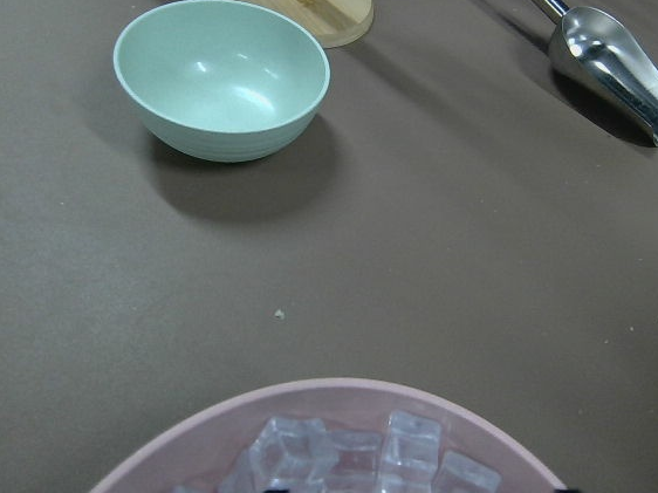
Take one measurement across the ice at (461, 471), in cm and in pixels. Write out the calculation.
Actual span ≈ 2.2 cm
Edge pixels: (437, 471), (497, 471)
Span in the image = 497 − 437 = 60 px
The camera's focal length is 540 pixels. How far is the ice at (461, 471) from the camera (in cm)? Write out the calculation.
Depth = focal length × actual span / span in the image = 540 × 2.2 / 60 = 19.8 cm
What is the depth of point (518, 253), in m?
0.377
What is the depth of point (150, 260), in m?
0.313
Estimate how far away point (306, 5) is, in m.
0.486
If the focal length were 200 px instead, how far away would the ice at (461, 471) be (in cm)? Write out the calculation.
Depth = focal length × actual span / span in the image = 200 × 2.2 / 60 = 7.3 cm
